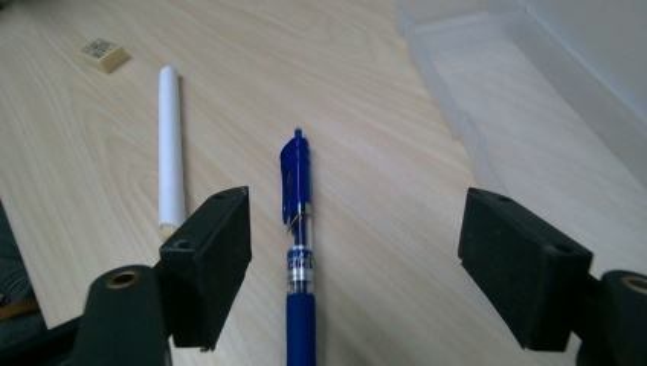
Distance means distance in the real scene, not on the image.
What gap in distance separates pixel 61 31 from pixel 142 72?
5.64 inches

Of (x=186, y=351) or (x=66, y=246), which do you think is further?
(x=66, y=246)

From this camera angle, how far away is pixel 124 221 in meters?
0.179

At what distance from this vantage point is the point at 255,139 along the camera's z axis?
0.201 metres

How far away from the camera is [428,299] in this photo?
0.134 metres

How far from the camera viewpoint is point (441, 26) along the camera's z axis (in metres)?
0.242

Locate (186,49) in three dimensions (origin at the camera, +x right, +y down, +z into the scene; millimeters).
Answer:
(-112, -110, 272)

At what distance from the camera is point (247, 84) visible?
23.3 cm

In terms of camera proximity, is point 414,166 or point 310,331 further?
point 414,166

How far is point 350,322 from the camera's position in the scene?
134 mm

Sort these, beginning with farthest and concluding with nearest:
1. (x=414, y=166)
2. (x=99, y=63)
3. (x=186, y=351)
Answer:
(x=99, y=63)
(x=414, y=166)
(x=186, y=351)

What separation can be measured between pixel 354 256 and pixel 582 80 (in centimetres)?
15.9

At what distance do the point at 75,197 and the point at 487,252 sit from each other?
8.60 inches

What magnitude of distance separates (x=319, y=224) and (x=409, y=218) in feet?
0.140

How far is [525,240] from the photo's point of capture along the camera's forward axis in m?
0.071

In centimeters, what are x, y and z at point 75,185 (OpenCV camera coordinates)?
(-15.1, 0.1, 20.0)

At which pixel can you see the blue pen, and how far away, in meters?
(298, 252), 0.143 meters

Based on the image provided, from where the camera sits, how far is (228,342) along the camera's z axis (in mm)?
136
